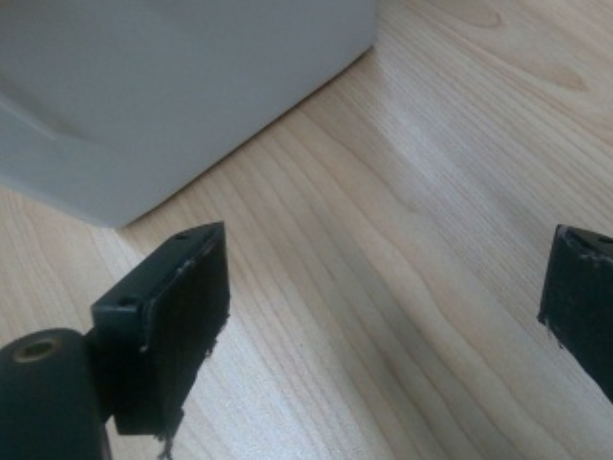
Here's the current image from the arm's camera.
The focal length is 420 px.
Find the distance between the wooden table located at (476, 173) and the camera.
[A] 168 millimeters
[B] 86 millimeters
A
Where along the depth axis is the box wall located at (133, 98), counting from the camera?
[A] 63 millimeters
[B] 137 millimeters
[C] 300 millimeters
B
Could you estimate how far the spot at pixel (129, 298) is from the camera?
[A] 68 millimeters
[B] 97 millimeters
[C] 138 millimeters
A
